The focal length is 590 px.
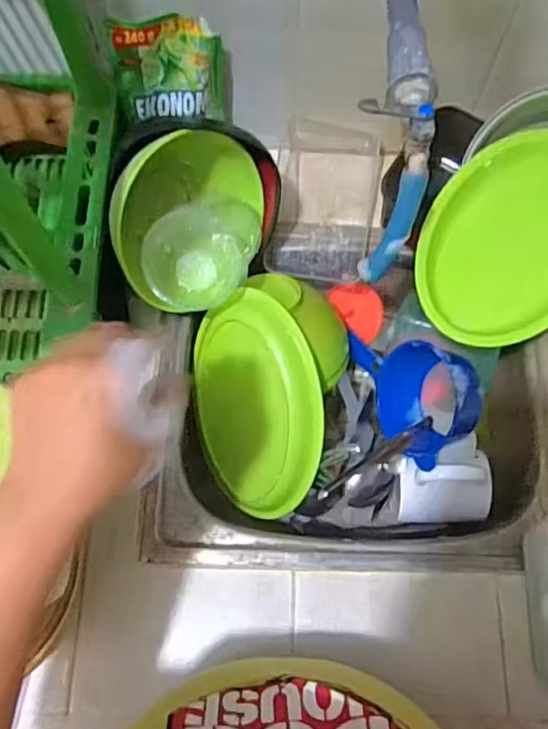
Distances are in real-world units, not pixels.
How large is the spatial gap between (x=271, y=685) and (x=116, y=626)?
197 millimetres

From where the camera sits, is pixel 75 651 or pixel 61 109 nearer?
pixel 75 651

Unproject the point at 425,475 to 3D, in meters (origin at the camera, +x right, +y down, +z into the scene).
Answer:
(0.157, 0.118, 0.588)

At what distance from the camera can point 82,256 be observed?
561 millimetres

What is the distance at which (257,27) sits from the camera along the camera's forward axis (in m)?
0.681

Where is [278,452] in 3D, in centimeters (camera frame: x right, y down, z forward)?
(0.6, 9.6, 59.9)

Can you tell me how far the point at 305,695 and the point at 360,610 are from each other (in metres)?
0.160

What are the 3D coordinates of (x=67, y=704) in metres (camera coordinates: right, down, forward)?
(-0.183, 0.306, 0.505)

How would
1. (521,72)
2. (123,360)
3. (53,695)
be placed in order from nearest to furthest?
1. (123,360)
2. (53,695)
3. (521,72)

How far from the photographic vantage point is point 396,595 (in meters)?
0.535

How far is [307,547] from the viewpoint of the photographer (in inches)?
22.53

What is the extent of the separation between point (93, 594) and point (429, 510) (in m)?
0.343

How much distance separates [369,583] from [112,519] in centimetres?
25.7

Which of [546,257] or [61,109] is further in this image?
[61,109]

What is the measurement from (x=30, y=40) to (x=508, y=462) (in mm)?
680

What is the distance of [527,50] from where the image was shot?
0.598 meters

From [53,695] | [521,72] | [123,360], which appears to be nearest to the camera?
[123,360]

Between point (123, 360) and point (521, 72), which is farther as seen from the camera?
point (521, 72)

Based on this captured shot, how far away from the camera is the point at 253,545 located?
56.8cm

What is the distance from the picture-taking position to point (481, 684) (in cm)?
51.0

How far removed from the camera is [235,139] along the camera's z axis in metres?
0.598

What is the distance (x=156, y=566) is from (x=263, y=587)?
0.343 feet

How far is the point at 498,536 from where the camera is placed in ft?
1.849
